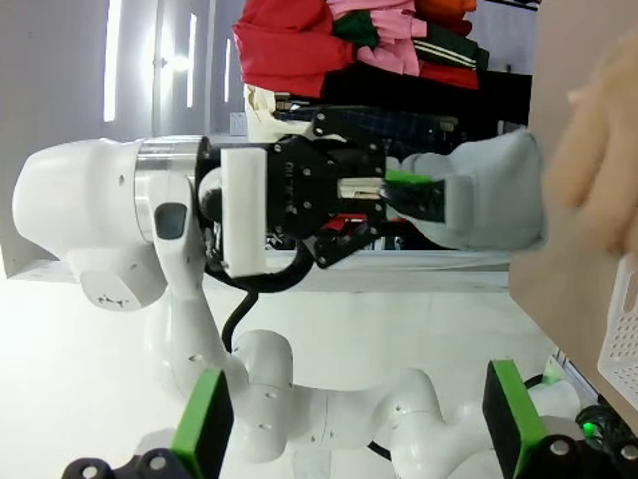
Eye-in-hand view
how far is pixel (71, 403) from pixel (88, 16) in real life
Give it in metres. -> 1.996 m
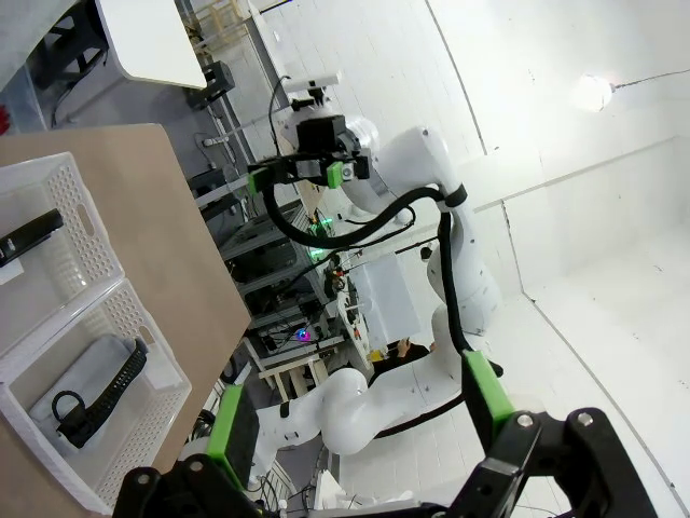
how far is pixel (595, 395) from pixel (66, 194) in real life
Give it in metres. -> 3.558 m
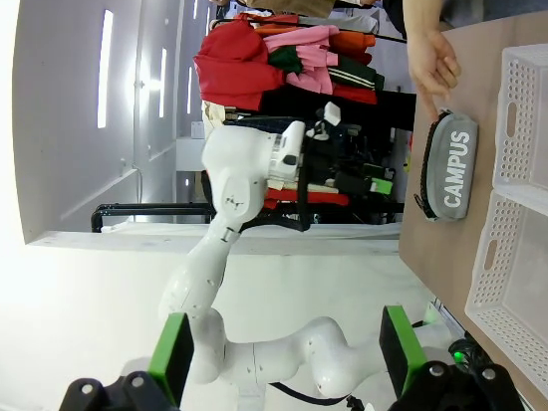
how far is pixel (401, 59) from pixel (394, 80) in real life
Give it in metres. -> 0.199 m
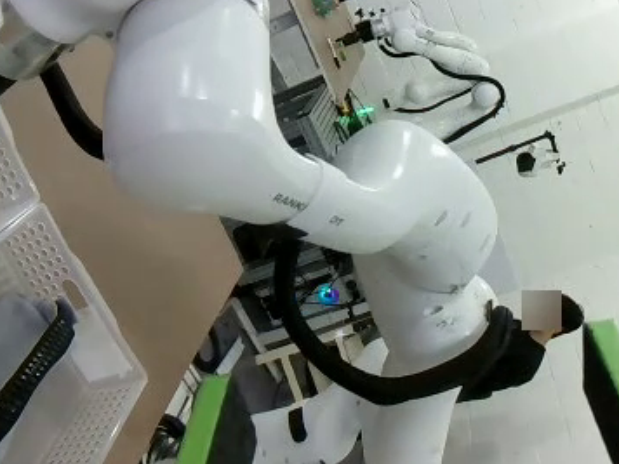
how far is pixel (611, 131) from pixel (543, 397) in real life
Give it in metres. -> 1.891 m
